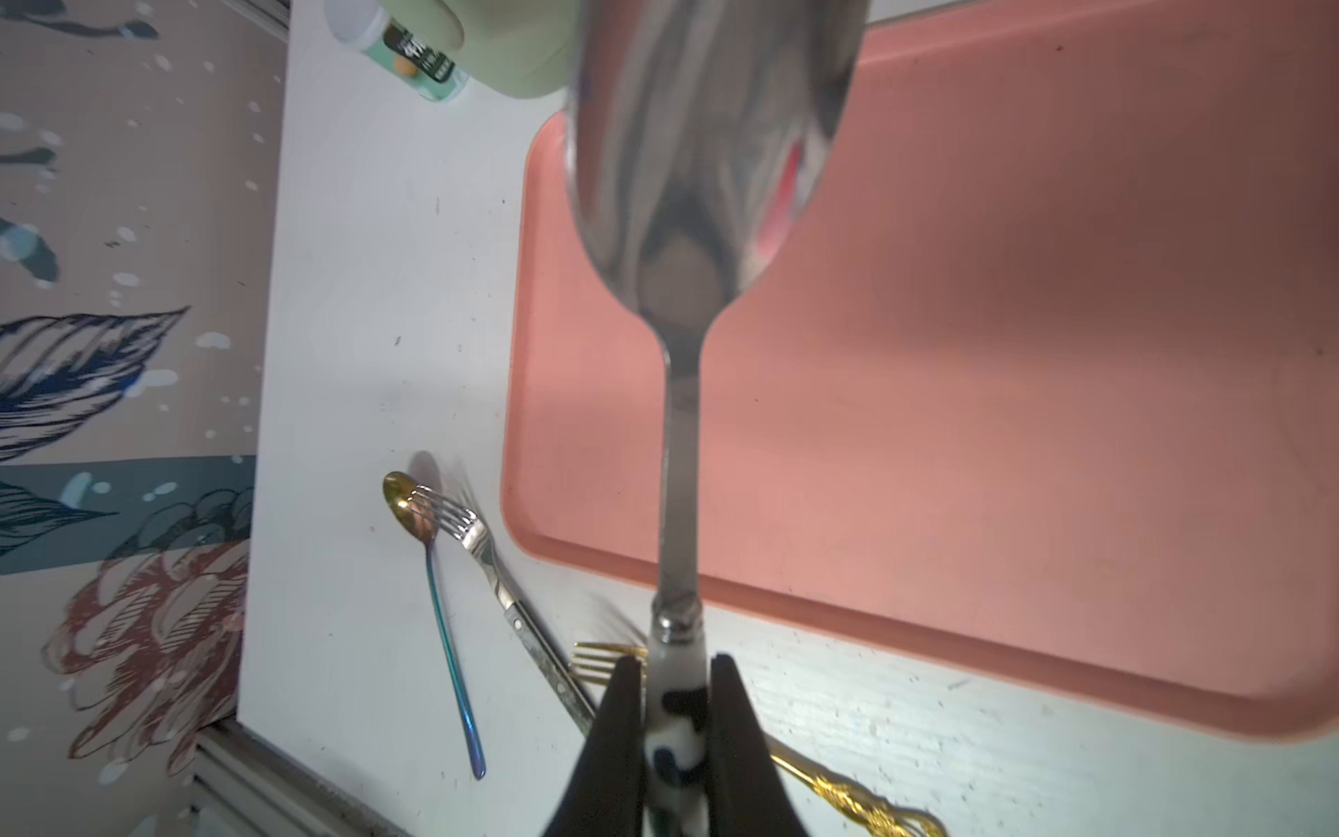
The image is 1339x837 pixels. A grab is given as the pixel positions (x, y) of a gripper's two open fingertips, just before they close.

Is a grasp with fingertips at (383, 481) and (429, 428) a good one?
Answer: No

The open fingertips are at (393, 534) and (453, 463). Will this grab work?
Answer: Yes

